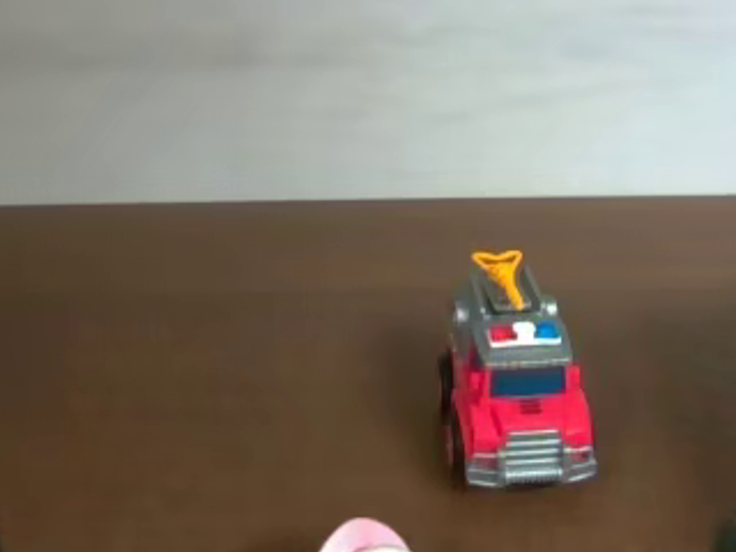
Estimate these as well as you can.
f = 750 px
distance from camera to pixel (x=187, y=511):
13.2 inches.
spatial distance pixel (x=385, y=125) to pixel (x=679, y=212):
9.4 inches.
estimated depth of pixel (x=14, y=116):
24.8 inches.
